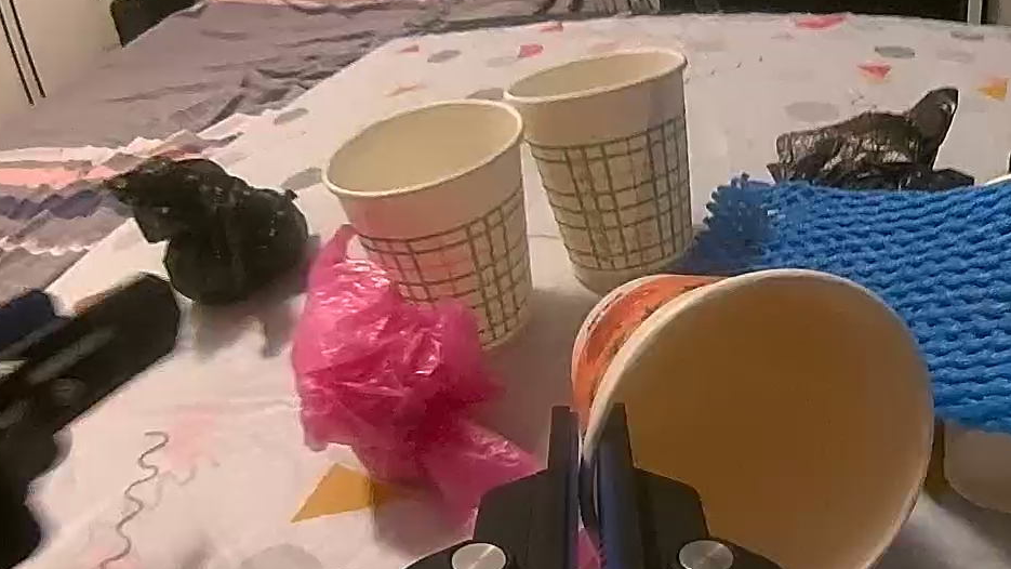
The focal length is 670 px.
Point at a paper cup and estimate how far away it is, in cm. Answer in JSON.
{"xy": [429, 187], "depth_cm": 18.9}
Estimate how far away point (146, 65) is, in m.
1.43
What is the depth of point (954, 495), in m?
0.16
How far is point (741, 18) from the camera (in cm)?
54.6
